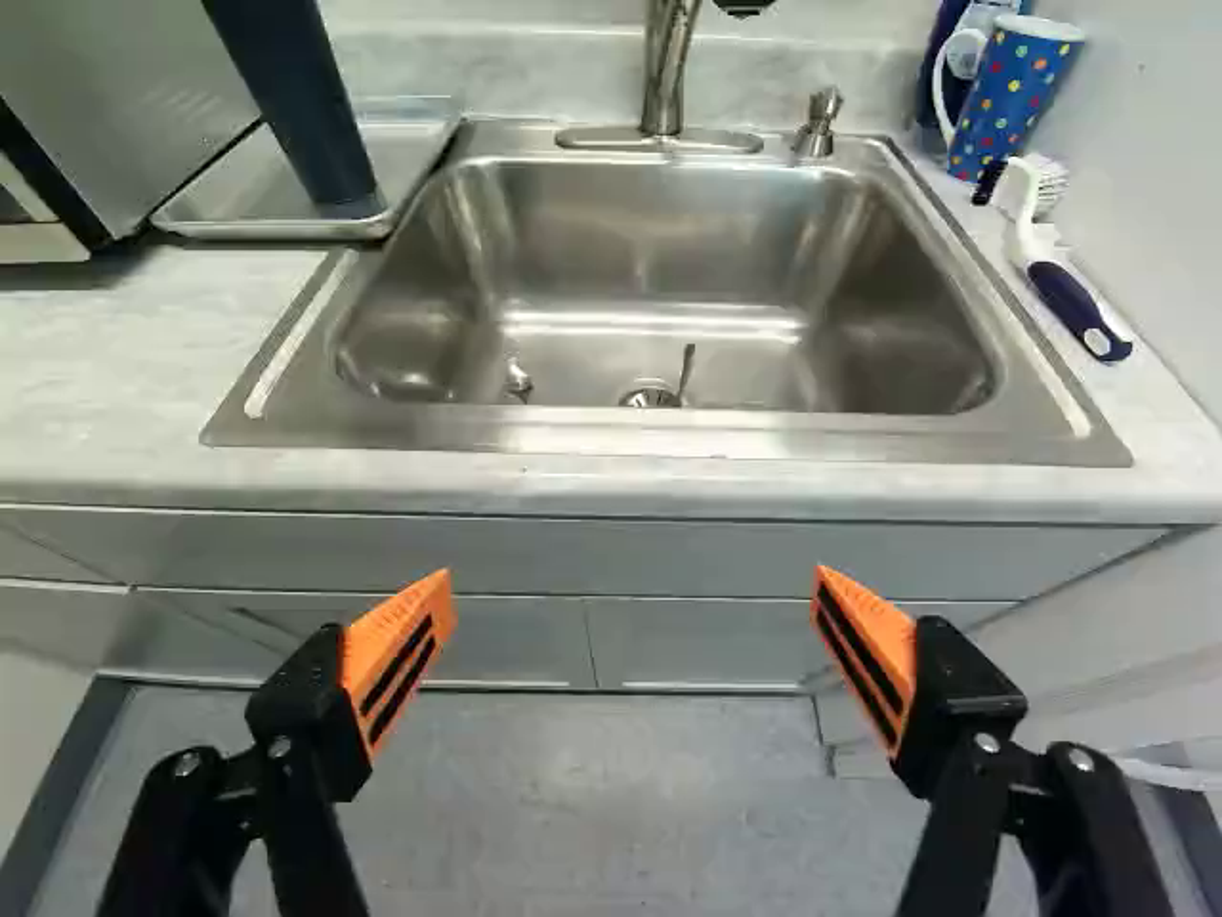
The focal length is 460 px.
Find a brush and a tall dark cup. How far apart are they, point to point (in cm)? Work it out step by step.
Brush: pixel (1070, 289), depth ≈ 37.8 cm
Tall dark cup: pixel (293, 94), depth ≈ 39.2 cm
Gap across the image ≈ 69.4 cm
Depth gap = 39.2 - 37.8 = 1.4 cm
Straight-line distance = sqrt(gap across the image^2 + depth gap^2) = sqrt(69.4^2 + 1.4^2) = 69.4 cm
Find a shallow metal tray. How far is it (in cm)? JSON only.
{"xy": [401, 151], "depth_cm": 54.9}
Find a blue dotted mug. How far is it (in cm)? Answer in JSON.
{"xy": [1014, 94], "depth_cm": 45.5}
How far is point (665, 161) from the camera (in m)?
0.552
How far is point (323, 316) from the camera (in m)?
0.372
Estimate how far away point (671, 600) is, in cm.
45.4
